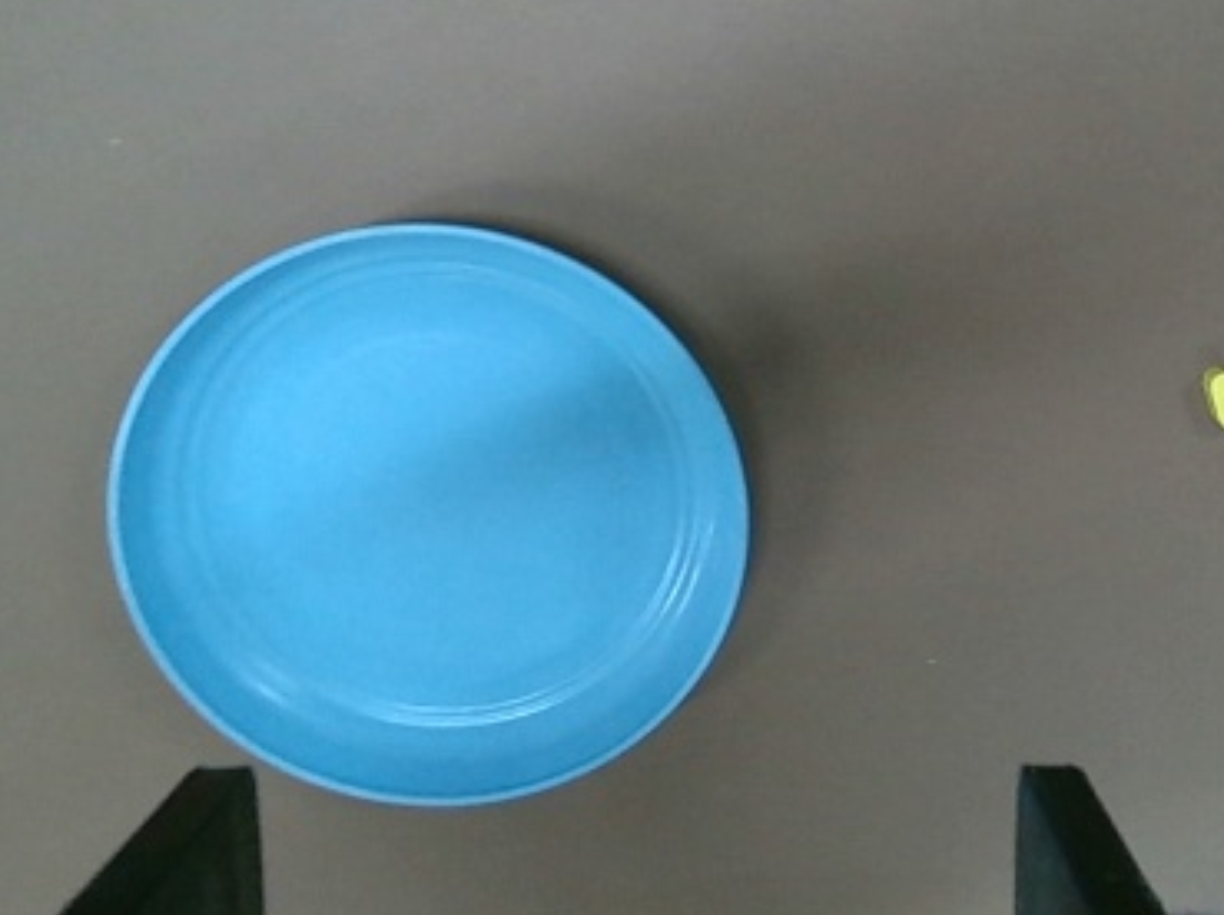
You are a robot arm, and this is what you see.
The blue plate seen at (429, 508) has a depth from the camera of 0.418 metres.
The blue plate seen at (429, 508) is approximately 0.195 metres in width.
